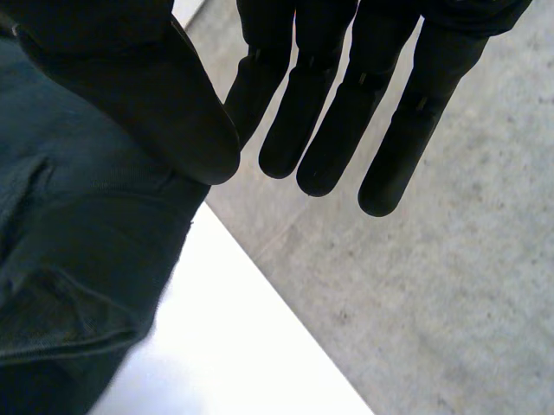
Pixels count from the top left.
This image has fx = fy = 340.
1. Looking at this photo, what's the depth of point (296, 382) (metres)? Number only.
0.507
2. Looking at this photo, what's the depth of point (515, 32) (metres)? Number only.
0.562
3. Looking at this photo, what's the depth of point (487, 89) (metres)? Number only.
0.572
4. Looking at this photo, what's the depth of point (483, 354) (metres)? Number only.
0.539
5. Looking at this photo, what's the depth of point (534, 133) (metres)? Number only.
0.537
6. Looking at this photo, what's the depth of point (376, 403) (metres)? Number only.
0.602
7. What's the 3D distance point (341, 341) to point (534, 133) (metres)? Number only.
0.480
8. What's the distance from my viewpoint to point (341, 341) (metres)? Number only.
0.640
